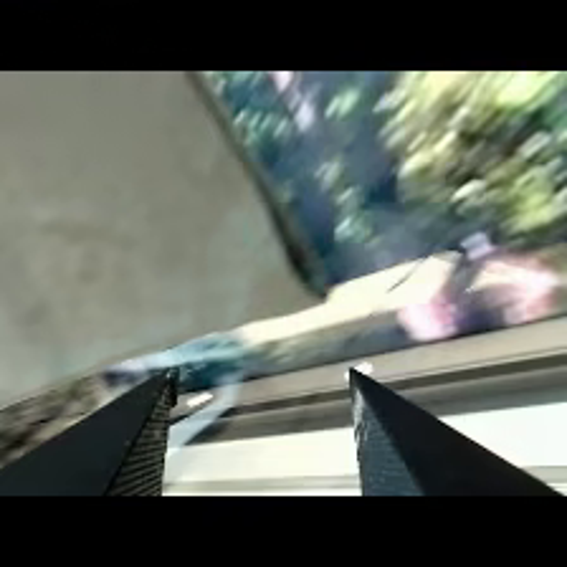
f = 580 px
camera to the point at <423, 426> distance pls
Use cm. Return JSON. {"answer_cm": 12.4}
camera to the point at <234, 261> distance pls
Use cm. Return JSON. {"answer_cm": 22.1}
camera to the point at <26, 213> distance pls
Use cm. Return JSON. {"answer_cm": 26.7}
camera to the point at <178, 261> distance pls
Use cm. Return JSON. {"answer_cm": 23.5}
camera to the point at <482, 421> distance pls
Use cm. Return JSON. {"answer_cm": 19.6}
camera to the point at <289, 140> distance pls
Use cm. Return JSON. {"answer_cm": 18.6}
